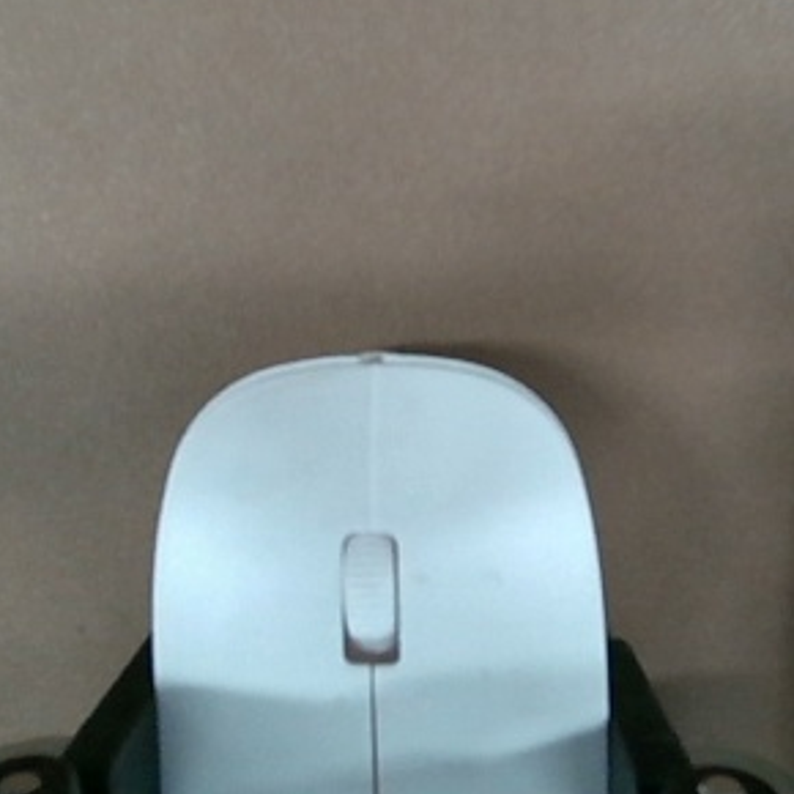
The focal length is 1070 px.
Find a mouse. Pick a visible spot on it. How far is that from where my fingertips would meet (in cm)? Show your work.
Where the fingertips would meet: at (391, 727), depth ≈ 16.4 cm
Mouse: at (379, 614), depth ≈ 13.1 cm
Forward = object depth - fingertip depth = 13.1 - 16.4 = -3.3 cm
Right of the fingertips ≈ 0.1 cm
Down from the fingertips ≈ -2.7 cm
Distance = sqrt(forward^2 + right^2 + down^2) = sqrt((-3.3)^2 + 0.1^2 + (-2.7)^2) = 4.3 cm
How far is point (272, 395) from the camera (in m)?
0.133
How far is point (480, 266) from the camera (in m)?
0.143
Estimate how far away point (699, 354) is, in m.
0.143
